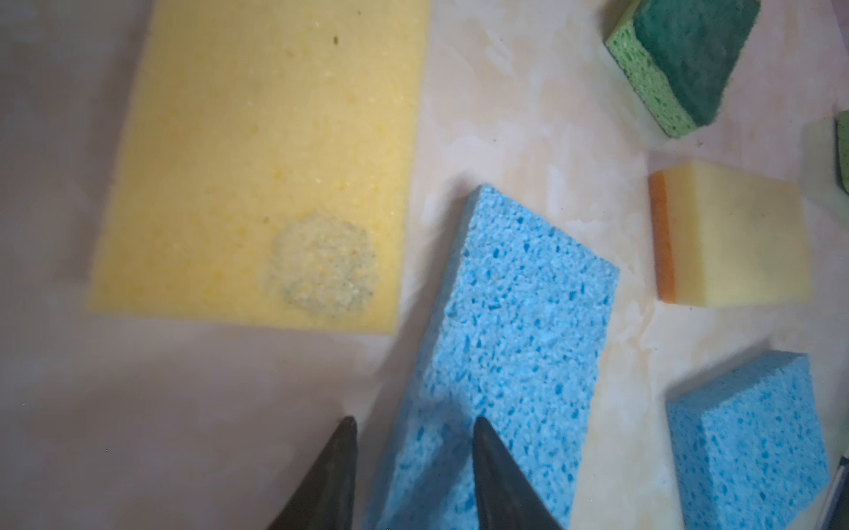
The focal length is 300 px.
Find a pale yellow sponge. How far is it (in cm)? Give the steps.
Location: (732, 251)
Opposite edges: (726, 168), (736, 305)
Size in pixels = √((736 − 726)² + (305 − 168)²) = 137 px
Actual size ≈ 6.7 cm
Depth = focal length × actual size / size in pixels = 300 × 6.7 / 137 = 14.7 cm
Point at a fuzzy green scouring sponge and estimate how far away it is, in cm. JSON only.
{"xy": [673, 43], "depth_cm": 15.2}
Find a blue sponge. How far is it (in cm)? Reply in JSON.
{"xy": [517, 328], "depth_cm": 11.3}
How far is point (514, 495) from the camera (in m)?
0.063
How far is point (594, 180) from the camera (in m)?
0.151
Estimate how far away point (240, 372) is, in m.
0.089
